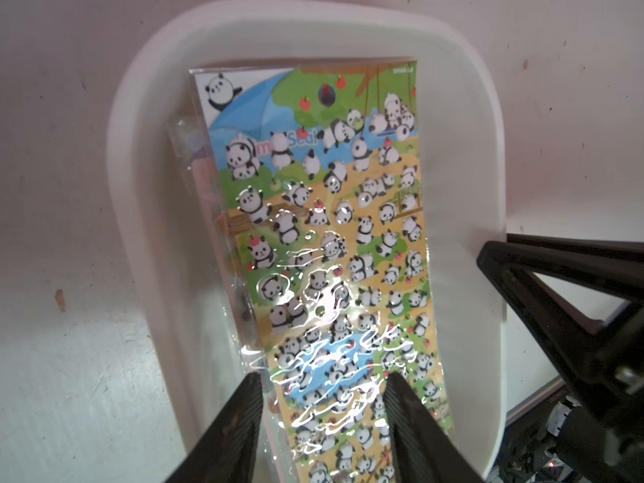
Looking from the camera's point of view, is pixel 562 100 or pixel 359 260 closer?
pixel 359 260

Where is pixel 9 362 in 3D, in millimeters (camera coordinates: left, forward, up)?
(135, 116, -49)

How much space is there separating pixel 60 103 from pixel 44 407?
127 millimetres

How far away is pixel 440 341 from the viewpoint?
194mm

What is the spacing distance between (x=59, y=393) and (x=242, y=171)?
0.427 ft

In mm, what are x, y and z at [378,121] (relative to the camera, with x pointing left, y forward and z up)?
(-27, 128, 54)

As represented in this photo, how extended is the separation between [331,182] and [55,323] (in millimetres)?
137

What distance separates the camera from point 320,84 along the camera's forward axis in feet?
0.368

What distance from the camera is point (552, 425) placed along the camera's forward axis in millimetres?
313

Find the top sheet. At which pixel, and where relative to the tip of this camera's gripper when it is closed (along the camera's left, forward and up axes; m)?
(331, 209), offset (-0.005, 0.031, 0.063)

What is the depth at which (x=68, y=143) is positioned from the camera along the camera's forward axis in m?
0.114

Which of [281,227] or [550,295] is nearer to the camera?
[281,227]

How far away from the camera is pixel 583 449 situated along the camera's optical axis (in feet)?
0.944

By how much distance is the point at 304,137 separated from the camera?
4.48 inches

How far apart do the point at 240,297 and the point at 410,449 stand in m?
0.081

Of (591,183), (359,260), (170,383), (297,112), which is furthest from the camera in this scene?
(591,183)

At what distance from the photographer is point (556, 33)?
0.802 feet

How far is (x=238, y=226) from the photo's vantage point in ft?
0.362
